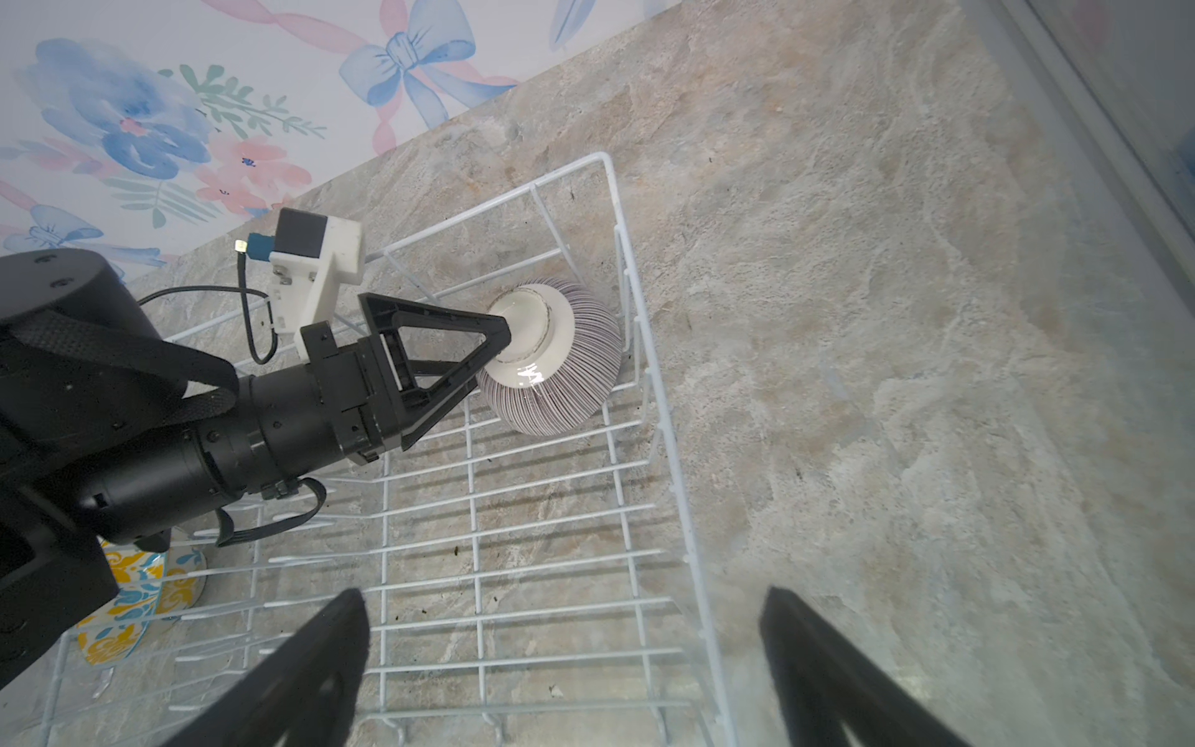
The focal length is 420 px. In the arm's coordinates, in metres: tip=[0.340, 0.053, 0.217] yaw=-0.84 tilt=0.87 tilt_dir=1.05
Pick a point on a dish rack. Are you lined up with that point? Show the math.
Dish rack: pixel (512, 546)
Where the gripper would land, going straight down: (670, 560)
Error right in the picture: about -0.116 m
Error up in the picture: about 0.009 m
Picture right, in the arm's axes = (cos(yaw), sin(yaw)) = (cos(-0.84), sin(-0.84)) = (0.667, -0.745)
Picture up, in the arm's axes = (-sin(yaw), cos(yaw)) = (0.745, 0.667)
Move = error right * picture right + error up * picture up = -0.116 * (0.667, -0.745) + 0.009 * (0.745, 0.667) = (-0.071, 0.092) m
Target = tip + move = (0.340, 0.053) + (-0.071, 0.092) = (0.269, 0.145) m
Length of the move = sqrt((-0.071)^2 + 0.092^2) = 0.116 m
Lined up (within 0.02 m)? 0.116 >= 0.02, so no
